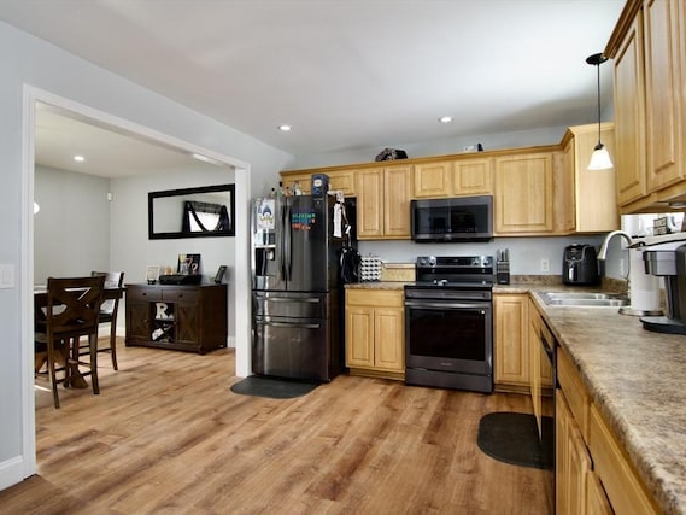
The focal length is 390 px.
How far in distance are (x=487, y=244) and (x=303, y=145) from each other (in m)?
2.29

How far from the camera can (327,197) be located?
361cm

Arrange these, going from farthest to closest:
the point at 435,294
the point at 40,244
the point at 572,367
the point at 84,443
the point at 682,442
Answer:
the point at 40,244 → the point at 435,294 → the point at 84,443 → the point at 572,367 → the point at 682,442

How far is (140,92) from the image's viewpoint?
2840 mm

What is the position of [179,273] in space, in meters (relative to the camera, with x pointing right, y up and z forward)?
(-2.31, -0.22, 5.57)

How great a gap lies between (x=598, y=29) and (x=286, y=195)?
265 cm

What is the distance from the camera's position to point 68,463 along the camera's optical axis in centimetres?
228

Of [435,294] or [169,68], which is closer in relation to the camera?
[169,68]

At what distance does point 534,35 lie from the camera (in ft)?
7.07

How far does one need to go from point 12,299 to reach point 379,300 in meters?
2.57

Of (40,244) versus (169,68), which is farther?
(40,244)

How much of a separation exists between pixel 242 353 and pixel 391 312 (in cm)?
154

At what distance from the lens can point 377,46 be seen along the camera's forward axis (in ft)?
7.55

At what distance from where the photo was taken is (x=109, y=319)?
158 inches

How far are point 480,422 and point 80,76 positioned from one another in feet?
11.3

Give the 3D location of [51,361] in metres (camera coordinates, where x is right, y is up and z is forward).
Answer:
(-2.30, -0.82, 3.17)

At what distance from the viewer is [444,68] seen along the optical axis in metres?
2.55

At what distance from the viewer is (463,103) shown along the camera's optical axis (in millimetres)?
3139

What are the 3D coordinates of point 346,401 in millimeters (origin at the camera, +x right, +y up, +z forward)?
(33, -1163, 3144)

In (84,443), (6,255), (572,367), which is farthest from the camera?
(84,443)

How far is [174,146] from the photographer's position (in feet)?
10.2

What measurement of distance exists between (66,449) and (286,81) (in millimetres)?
2773
